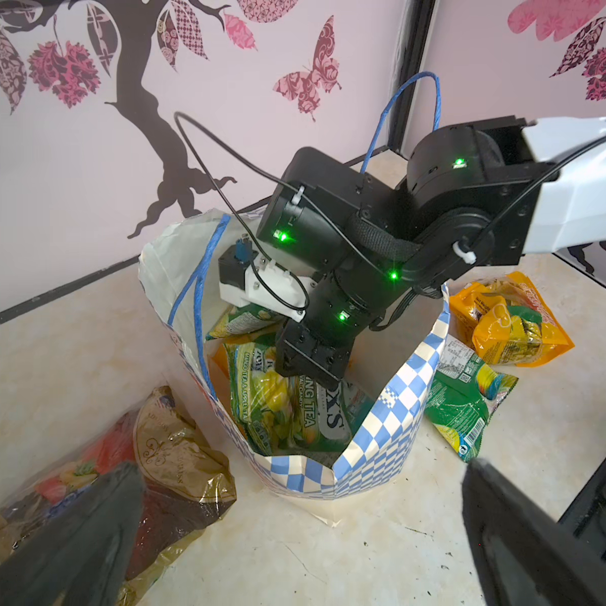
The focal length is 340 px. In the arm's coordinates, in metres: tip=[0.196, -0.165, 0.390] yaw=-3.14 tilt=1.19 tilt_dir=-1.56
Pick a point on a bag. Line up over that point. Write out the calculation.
Bag: at (179, 259)
Going straight down, the gripper lands at: (302, 577)
Offset right in the picture: about -0.125 m
Offset up in the picture: about 0.233 m
Picture right, in the arm's axes = (cos(yaw), sin(yaw)) = (cos(-3.14), sin(-3.14)) = (-1.000, -0.002)
Picture up, in the arm's axes = (-sin(yaw), cos(yaw)) = (0.002, -1.000)
Move = offset right * picture right + offset up * picture up = -0.125 * (-1.000, -0.002) + 0.233 * (0.002, -1.000) = (0.125, -0.233) m
New position = tip + move = (0.196, -0.165) + (0.125, -0.233) = (0.321, -0.398) m
Length of the move = sqrt(0.125^2 + (-0.233)^2) = 0.264 m
Already lined up (within 0.02 m)? 0.264 >= 0.02, so no
